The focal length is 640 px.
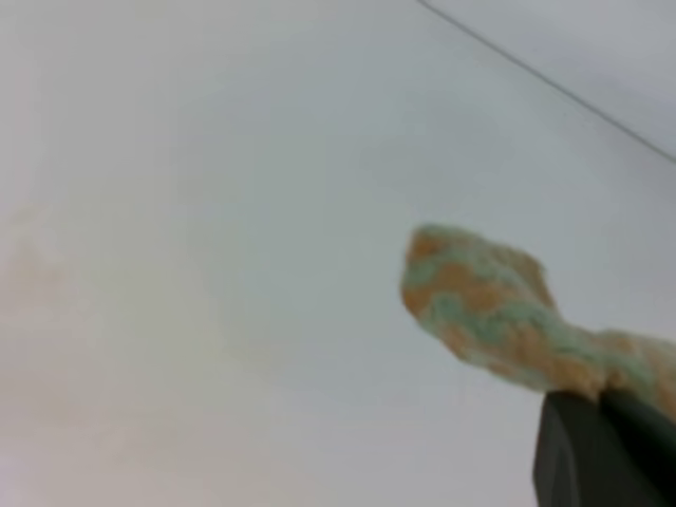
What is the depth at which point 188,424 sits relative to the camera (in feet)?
1.19

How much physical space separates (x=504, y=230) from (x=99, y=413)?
0.26m

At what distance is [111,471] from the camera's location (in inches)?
14.02

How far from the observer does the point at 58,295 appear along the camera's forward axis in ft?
1.27

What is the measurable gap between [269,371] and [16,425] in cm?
14.5

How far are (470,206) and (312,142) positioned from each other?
0.11m

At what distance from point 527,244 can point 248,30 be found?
23.0 centimetres

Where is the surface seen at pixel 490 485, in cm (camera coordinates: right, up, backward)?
(8.8, -11.4, -34.7)

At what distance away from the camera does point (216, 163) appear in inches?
16.10

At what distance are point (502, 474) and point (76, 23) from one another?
1.281 feet

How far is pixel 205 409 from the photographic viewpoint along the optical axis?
0.36m

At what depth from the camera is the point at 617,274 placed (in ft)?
1.24

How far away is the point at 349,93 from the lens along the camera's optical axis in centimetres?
42.1

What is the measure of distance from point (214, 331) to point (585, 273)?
0.22m

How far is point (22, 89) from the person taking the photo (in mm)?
423

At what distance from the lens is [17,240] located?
1.298ft

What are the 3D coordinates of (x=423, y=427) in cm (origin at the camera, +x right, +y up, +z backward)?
(5.4, -8.6, -35.9)

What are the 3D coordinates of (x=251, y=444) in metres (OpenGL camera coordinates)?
(-0.042, -0.096, -0.359)
